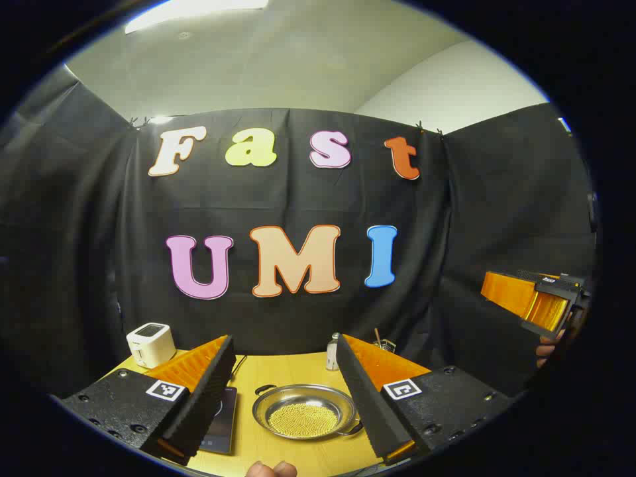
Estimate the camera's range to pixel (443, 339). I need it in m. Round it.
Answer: Maybe 0.76 m.
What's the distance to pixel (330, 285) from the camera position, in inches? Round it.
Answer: About 31 in from the camera.
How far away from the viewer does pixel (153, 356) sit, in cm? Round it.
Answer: That's 46 cm.
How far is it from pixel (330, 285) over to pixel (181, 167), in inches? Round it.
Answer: roughly 33 in
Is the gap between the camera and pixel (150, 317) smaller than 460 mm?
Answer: No
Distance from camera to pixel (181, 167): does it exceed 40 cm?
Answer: Yes
